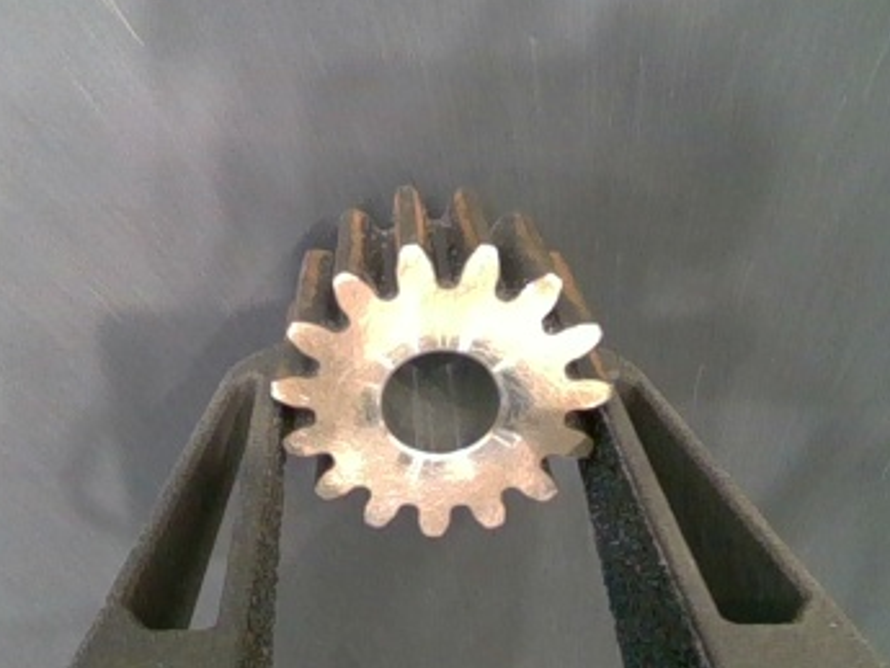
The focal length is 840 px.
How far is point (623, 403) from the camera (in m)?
0.109
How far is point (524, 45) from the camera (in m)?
0.123
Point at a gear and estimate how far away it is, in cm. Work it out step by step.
Position in the image: (455, 323)
Edge pixels: (295, 321), (580, 453)
Size in pixels = √((580 − 295)² + (453 − 321)²) = 314 px
True size ≈ 4.1 cm
Depth = focal length × true size ÷ size in pixels = 840 × 4.1 ÷ 314 = 11.0 cm
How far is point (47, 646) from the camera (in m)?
0.186
